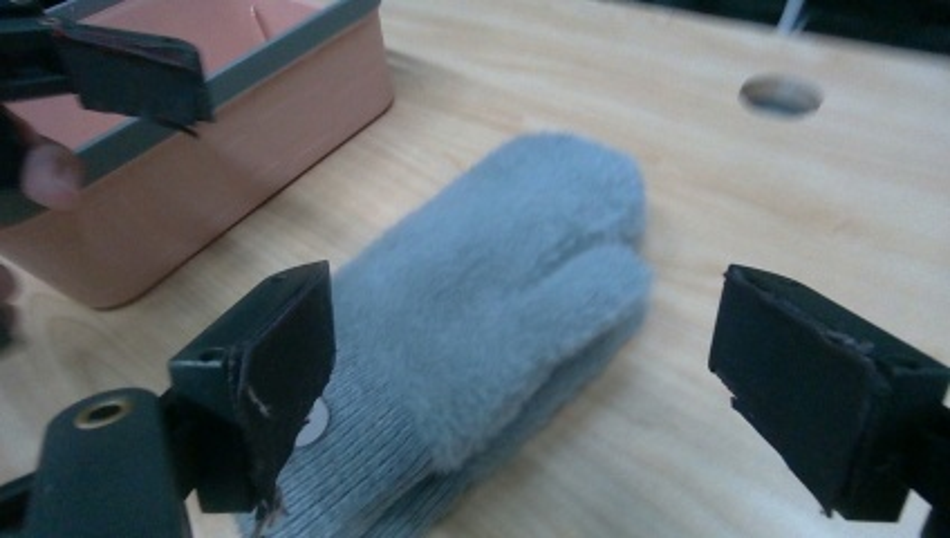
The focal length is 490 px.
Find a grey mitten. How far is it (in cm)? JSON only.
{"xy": [489, 301], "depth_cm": 17.8}
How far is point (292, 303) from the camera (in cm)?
7.7
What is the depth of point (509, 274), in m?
0.185
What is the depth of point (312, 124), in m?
0.312
